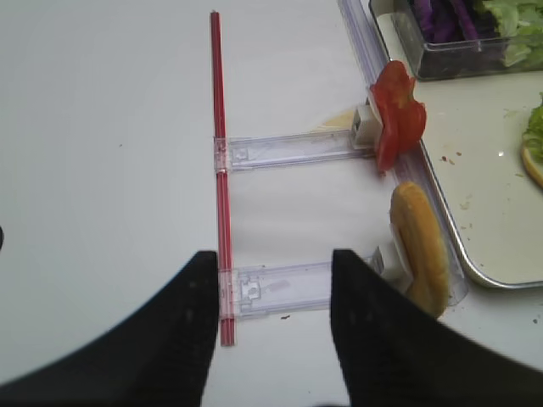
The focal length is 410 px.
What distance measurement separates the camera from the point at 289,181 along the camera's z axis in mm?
357

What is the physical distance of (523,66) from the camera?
0.401 metres

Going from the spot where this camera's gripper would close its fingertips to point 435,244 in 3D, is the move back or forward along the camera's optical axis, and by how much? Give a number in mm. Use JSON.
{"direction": "forward", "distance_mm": 107}

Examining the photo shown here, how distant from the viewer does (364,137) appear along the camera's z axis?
352 millimetres

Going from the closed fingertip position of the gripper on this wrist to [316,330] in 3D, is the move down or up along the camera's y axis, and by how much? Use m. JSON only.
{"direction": "down", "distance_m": 0.075}

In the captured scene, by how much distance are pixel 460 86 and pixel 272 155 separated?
0.196 meters

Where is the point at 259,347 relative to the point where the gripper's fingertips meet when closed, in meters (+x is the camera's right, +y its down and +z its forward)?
(-0.010, 0.085, 0.168)

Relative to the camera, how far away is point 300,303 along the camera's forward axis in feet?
0.994

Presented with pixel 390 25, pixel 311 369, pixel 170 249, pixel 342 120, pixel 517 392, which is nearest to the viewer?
pixel 517 392

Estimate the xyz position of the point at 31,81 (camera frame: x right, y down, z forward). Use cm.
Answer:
(-24.3, -10.4, 42.3)

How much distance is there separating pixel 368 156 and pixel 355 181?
0.028 metres

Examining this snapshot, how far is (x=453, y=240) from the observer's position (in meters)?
0.307

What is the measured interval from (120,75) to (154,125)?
0.261 feet

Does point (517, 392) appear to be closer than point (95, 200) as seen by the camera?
Yes

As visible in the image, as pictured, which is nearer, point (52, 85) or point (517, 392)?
point (517, 392)

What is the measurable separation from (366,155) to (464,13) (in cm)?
17.3

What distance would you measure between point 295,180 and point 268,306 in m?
0.110

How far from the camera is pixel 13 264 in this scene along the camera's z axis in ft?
1.067

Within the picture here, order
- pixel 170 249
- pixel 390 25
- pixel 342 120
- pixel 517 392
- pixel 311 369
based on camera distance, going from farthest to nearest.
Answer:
pixel 390 25 > pixel 342 120 > pixel 170 249 > pixel 311 369 > pixel 517 392

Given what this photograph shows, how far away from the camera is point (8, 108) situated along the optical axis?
1.335 feet

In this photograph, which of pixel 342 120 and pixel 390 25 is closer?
pixel 342 120

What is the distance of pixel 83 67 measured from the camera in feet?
1.416

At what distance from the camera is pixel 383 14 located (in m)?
0.458

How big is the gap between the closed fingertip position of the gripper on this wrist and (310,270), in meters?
0.200

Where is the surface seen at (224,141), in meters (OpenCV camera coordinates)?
(-0.044, -0.039, 0.377)

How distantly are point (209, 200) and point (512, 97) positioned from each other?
0.972ft

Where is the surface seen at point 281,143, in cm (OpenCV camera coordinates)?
(0.8, -3.7, 37.7)
